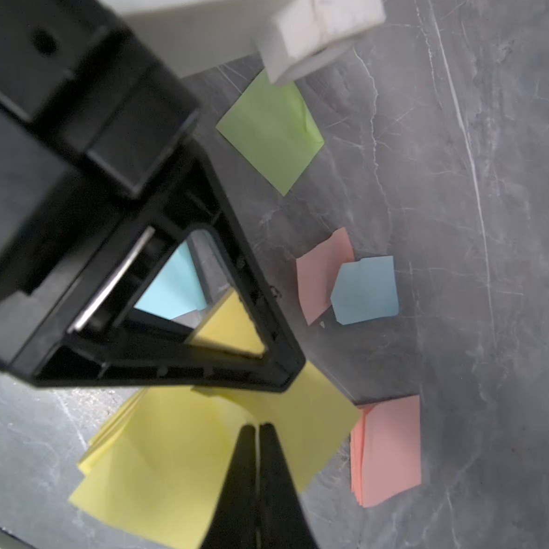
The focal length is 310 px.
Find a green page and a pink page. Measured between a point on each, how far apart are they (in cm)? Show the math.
Green page: pixel (267, 126), depth ≈ 25.3 cm
Pink page: pixel (320, 264), depth ≈ 26.5 cm
Gap in the image plane ≈ 11.3 cm
Depth gap = 26.5 - 25.3 = 1.2 cm
Total distance = √(gap in the image plane² + depth gap²) = √(11.3² + 1.2²) = 11.4 cm
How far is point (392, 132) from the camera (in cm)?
28.7
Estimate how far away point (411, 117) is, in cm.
29.3
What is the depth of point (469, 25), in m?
0.314
